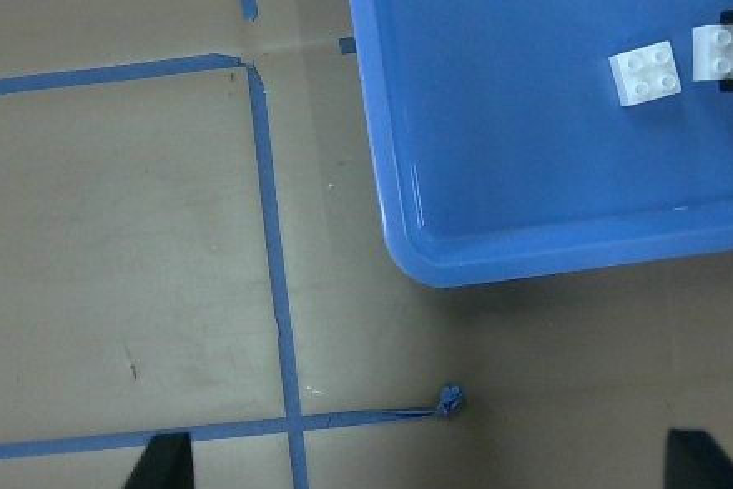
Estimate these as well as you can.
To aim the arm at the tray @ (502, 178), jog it 2.6 inches right and 0.4 inches up.
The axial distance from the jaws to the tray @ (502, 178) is 13.1 inches.
